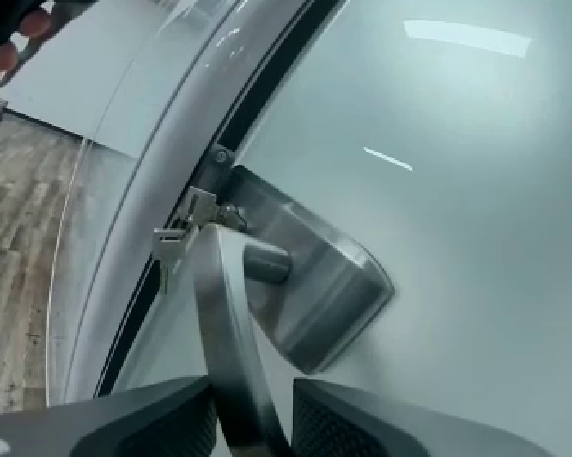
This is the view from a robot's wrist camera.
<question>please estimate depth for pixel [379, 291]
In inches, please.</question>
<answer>5.3 inches</answer>
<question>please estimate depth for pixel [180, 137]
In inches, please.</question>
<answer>7.7 inches</answer>
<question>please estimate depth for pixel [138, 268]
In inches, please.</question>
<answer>9.0 inches</answer>
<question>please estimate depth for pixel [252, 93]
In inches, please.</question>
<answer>8.1 inches</answer>
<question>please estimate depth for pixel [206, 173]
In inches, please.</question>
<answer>8.4 inches</answer>
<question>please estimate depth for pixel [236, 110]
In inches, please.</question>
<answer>8.1 inches</answer>
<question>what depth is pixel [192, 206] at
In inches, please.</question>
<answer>6.7 inches</answer>
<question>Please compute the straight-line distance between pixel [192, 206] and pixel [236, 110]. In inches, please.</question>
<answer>3.9 inches</answer>
